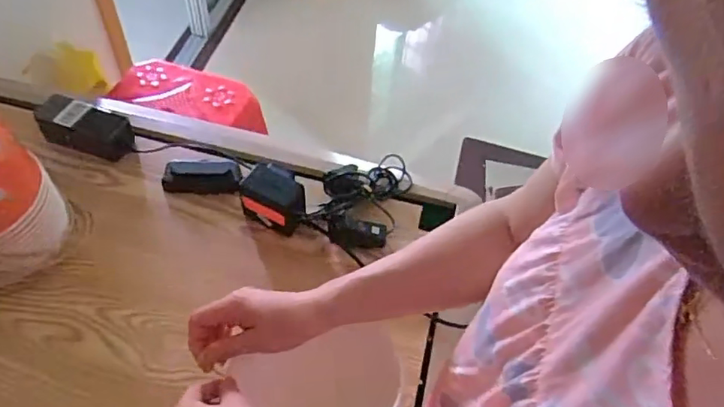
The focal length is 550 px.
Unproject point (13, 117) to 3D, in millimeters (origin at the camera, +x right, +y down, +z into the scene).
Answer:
(-522, -129, 825)

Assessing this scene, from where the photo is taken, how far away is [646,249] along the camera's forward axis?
0.283m

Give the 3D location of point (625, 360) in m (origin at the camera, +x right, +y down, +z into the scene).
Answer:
(0.131, 0.078, 0.274)

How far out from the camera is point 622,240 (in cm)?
30.1

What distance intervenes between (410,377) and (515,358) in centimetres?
32.5

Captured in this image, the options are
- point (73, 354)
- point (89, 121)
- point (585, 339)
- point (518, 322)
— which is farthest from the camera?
point (89, 121)

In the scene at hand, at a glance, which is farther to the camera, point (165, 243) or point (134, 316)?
point (165, 243)

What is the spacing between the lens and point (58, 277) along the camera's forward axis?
2.229 feet

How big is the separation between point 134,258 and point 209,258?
9.5 centimetres

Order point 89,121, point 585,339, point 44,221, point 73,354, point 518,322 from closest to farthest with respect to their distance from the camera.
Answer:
point 585,339 → point 518,322 → point 73,354 → point 44,221 → point 89,121

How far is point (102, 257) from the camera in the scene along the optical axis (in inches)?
27.88

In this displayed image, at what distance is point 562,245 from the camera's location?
1.129ft

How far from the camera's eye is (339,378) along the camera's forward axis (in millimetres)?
654

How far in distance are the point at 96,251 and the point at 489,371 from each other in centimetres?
54.4

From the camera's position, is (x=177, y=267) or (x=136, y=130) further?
(x=136, y=130)

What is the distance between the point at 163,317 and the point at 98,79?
2.762 ft

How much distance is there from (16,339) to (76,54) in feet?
2.705

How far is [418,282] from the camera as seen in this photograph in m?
0.501

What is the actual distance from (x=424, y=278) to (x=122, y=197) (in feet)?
1.561

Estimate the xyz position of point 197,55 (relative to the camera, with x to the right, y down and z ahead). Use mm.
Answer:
(-641, -574, 2141)

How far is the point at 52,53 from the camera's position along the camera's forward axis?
1212mm

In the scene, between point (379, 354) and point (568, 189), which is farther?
point (379, 354)

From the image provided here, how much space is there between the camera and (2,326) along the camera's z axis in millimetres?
634
